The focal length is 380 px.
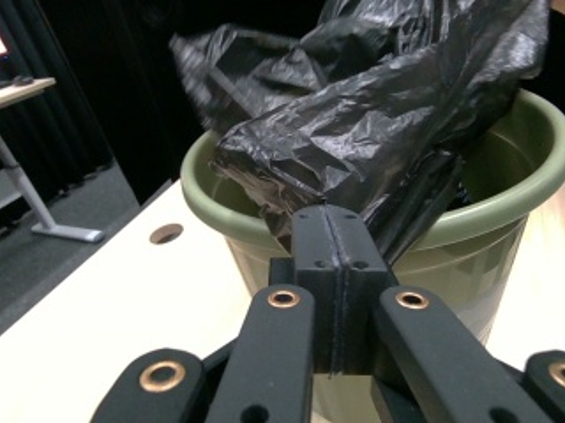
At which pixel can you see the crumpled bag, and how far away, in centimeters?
[375,113], 15.1 centimeters

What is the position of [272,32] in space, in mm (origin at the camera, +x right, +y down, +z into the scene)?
(-35, -658, 1404)

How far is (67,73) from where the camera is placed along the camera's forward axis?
7.775 ft

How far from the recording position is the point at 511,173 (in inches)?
9.57

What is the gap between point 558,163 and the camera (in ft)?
0.525

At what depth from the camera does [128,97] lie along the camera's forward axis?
159.3cm

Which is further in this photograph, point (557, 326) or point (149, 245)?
point (149, 245)

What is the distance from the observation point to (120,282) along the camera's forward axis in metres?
0.475

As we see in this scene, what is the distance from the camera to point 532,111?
0.217 metres

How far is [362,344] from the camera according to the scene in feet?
0.265

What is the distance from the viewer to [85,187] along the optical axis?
2466 mm

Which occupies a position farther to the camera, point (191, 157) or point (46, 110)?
point (46, 110)

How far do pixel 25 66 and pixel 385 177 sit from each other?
267.3cm

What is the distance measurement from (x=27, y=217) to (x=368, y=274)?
2.634 meters

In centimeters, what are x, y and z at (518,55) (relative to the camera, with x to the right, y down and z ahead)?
(10.5, -7.0, 16.8)

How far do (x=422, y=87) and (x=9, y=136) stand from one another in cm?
251.5

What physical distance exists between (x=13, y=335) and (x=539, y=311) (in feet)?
1.764
